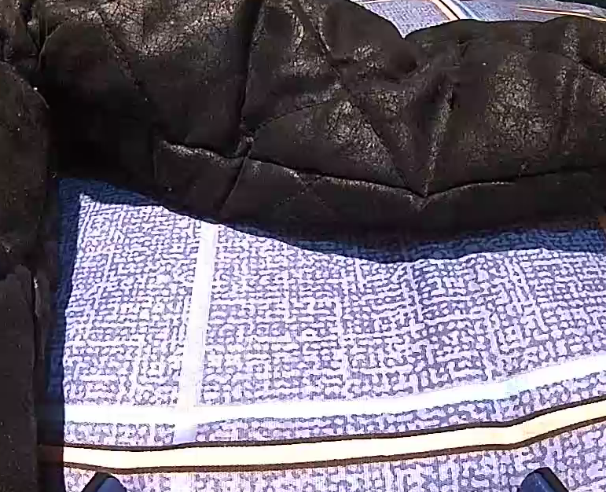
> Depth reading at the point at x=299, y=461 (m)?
0.110 m
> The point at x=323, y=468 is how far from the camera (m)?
0.108 m
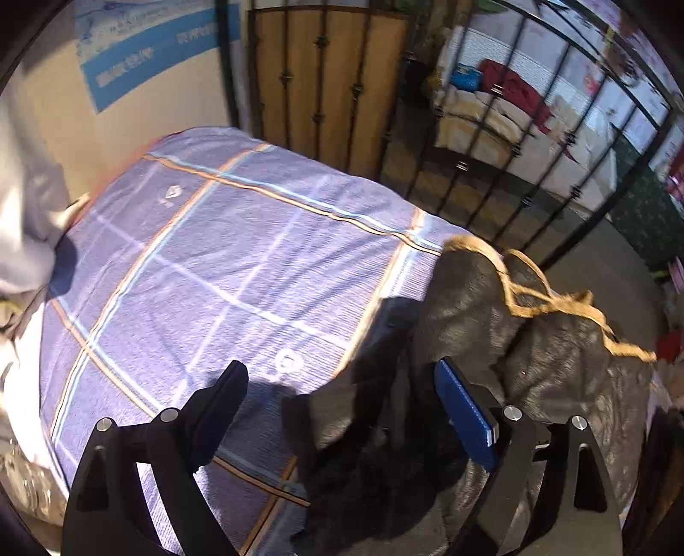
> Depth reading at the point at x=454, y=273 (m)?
0.157 m
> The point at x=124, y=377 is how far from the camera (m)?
0.210 m
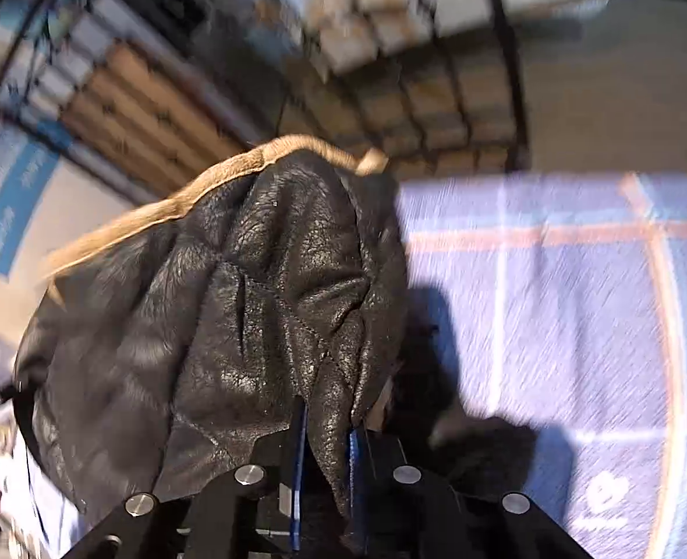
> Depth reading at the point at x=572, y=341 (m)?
0.220 m
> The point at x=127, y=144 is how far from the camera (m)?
0.885 m
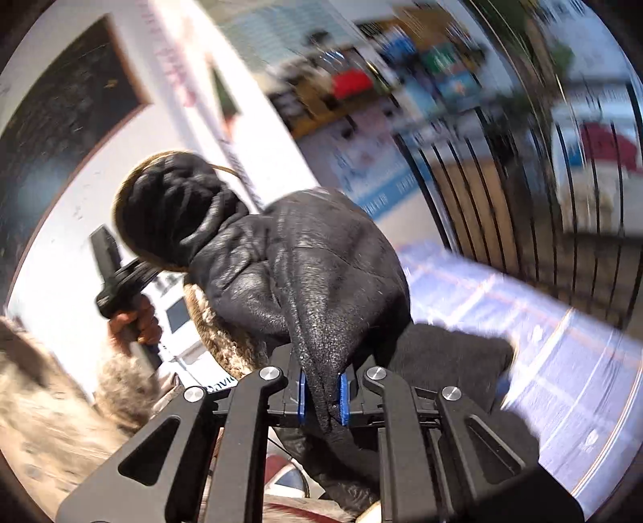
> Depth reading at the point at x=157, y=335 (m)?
0.286 m
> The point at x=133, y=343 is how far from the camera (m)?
0.261 m
